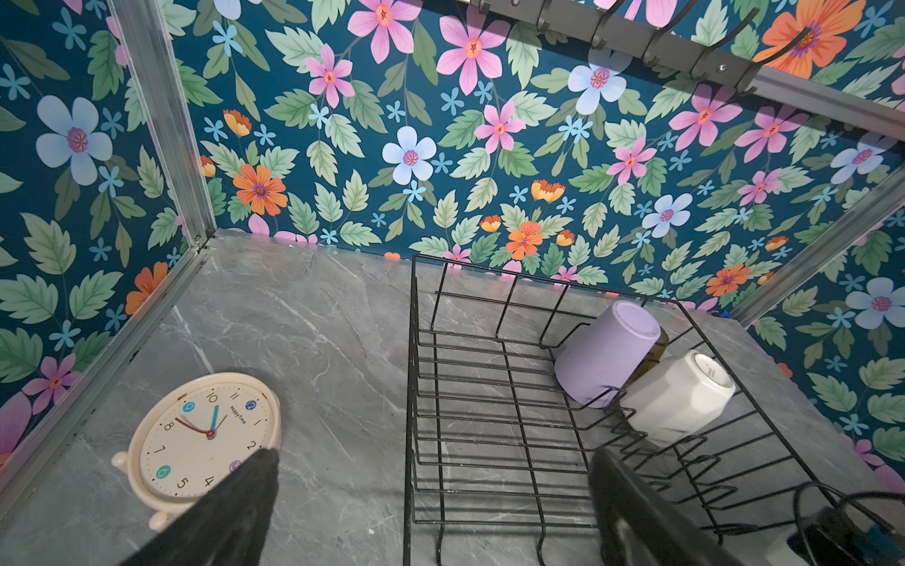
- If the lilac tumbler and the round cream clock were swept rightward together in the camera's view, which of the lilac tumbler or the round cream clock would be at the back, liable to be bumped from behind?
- The round cream clock.
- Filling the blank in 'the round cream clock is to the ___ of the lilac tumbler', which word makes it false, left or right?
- Right.
